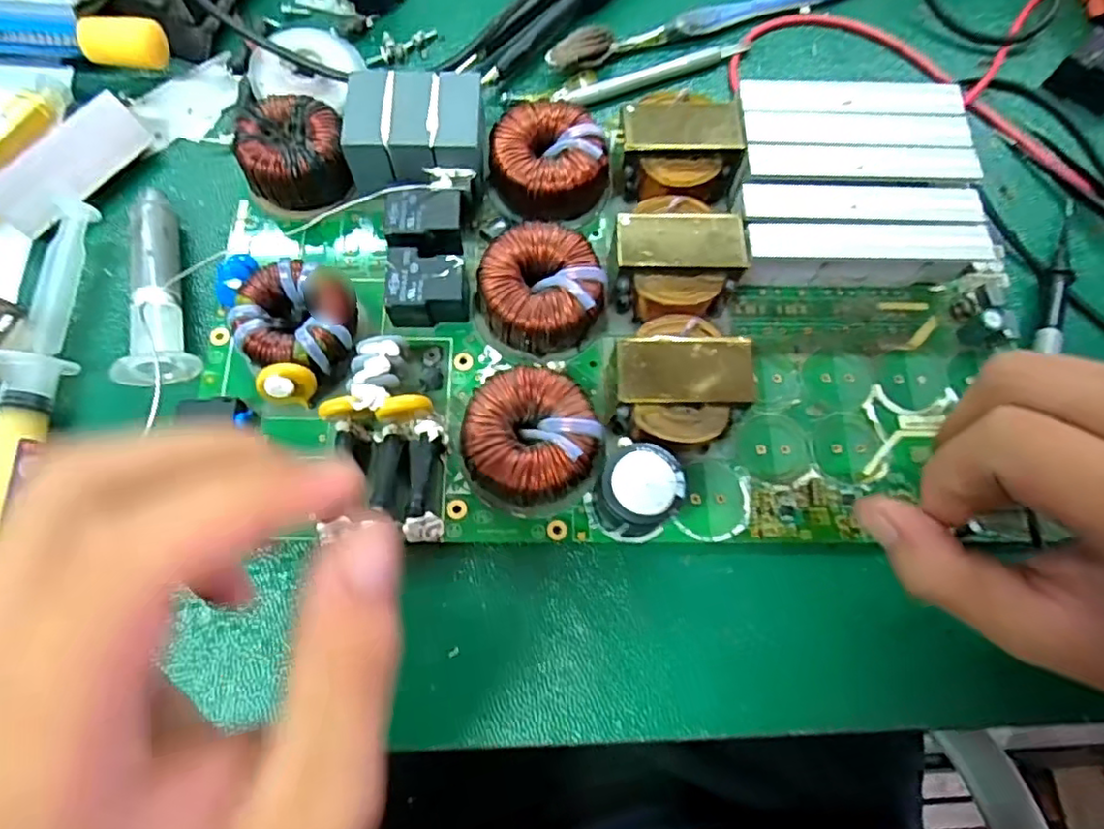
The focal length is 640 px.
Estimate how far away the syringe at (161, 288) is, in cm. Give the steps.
Edge pixels: (161, 192), (137, 387)
Physical span ≈ 8.3 cm
Apparent span = √((161 − 137)² + (387 − 192)²) = 196 px
Distance from the camera = focal length × physical span ÷ apparent span = 640 × 8.3 ÷ 196 = 27.1 cm
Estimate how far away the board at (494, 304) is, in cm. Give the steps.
Edge pixels: (210, 334), (1019, 334)
Physical span ≈ 32.9 cm
Apparent span = 1019 − 210 = 809 px
Distance from the camera = focal length × physical span ÷ apparent span = 640 × 32.9 ÷ 809 = 26.0 cm
